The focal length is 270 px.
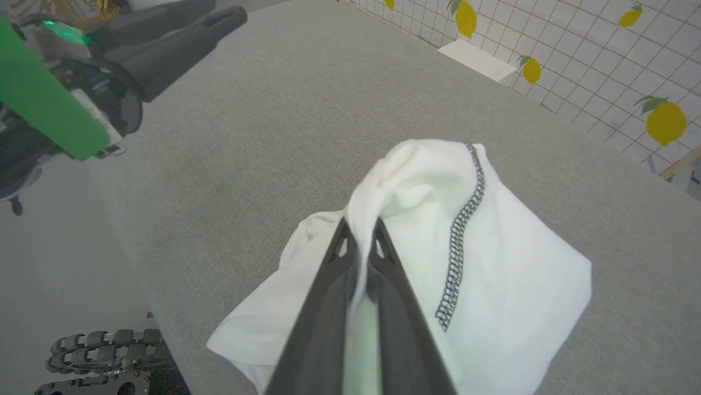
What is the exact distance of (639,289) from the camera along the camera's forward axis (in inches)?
8.56

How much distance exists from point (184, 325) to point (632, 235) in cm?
40.5

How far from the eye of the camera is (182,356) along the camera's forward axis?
0.650 ft

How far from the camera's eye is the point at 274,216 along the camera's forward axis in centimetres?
25.8

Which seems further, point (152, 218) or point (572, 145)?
point (572, 145)

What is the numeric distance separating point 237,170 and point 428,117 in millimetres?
229

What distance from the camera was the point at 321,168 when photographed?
286 millimetres

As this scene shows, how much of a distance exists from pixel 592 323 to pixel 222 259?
0.309 m

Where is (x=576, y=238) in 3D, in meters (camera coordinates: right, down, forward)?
(0.208, 0.038, 0.241)

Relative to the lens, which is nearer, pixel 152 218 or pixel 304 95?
pixel 152 218

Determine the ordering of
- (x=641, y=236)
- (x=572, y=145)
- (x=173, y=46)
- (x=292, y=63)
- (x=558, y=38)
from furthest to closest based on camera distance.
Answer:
(x=558, y=38), (x=292, y=63), (x=572, y=145), (x=641, y=236), (x=173, y=46)

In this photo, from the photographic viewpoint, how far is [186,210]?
0.879ft

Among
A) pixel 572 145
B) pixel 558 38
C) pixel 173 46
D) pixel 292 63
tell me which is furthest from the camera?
pixel 558 38

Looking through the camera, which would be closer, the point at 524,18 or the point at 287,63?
the point at 287,63

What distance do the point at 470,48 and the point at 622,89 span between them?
403mm

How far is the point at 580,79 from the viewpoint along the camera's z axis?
0.657 metres

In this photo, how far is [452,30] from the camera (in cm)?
86.1

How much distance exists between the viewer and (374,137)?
308 millimetres

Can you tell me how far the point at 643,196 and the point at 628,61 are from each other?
0.525m

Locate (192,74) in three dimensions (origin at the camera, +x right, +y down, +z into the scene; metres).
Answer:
(-0.227, -0.176, 0.384)

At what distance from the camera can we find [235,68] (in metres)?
0.391

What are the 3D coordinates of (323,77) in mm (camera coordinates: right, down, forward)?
(-35, -165, 373)

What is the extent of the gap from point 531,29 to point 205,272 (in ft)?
2.971
